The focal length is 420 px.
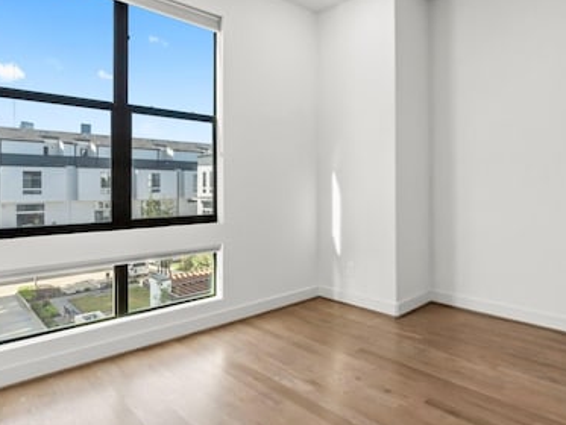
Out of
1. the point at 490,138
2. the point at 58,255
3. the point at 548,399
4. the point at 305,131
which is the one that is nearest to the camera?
the point at 548,399

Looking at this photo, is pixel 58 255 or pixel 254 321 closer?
pixel 58 255

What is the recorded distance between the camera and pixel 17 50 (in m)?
2.62

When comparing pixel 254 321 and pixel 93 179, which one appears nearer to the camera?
pixel 93 179

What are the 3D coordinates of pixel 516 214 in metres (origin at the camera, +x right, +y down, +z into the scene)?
(1.91, 0.01, 3.28)

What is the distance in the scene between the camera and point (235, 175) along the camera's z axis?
11.7ft

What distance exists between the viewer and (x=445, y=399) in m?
2.22

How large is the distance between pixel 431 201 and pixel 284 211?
1391 millimetres

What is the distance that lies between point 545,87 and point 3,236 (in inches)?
150

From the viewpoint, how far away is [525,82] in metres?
3.14

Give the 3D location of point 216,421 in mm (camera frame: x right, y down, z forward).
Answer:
(-309, 1000, 2144)

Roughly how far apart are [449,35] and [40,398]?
4001 millimetres

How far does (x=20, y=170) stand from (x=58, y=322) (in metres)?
0.98

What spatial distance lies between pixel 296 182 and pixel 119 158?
1.62 metres

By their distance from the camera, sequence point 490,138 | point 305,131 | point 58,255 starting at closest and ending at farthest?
point 58,255 → point 490,138 → point 305,131

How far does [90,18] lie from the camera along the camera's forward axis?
2.90 m

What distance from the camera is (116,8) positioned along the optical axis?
2983 mm

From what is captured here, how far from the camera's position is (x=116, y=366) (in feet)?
9.20

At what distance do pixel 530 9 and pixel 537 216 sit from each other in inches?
64.7

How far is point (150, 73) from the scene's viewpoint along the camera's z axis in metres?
3.18

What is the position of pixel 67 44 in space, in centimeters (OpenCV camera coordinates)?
(-139, -110, 281)

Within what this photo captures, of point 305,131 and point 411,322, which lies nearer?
point 411,322

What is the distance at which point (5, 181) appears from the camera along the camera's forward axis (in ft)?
8.60
